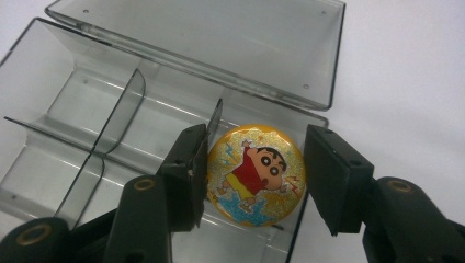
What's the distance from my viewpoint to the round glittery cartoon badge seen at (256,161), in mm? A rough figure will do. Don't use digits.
Eighty-six millimetres.
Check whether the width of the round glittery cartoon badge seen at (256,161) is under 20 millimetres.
Nope.
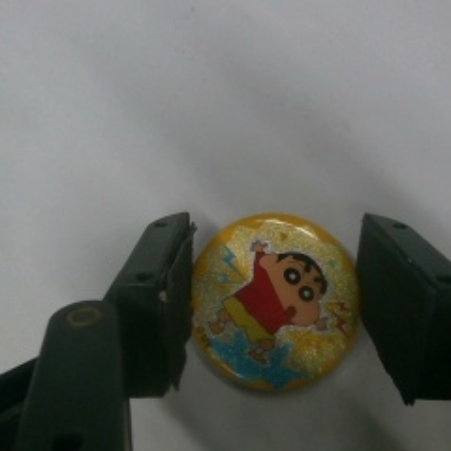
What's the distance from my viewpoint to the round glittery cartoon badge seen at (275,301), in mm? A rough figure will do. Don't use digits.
Eighty-six millimetres.
